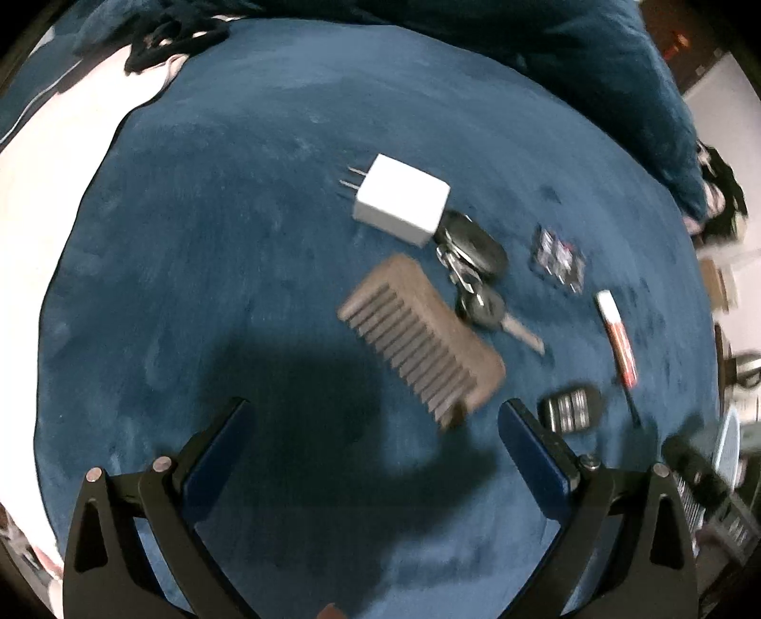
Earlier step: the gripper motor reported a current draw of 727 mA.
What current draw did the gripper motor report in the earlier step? The gripper motor reported a current draw of 727 mA.
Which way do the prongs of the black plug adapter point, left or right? Left, but the adapter is white
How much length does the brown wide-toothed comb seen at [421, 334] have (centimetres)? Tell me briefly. It comes to about 9.3 centimetres.
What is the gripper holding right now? Nothing, it's empty
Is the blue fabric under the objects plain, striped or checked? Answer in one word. Plain
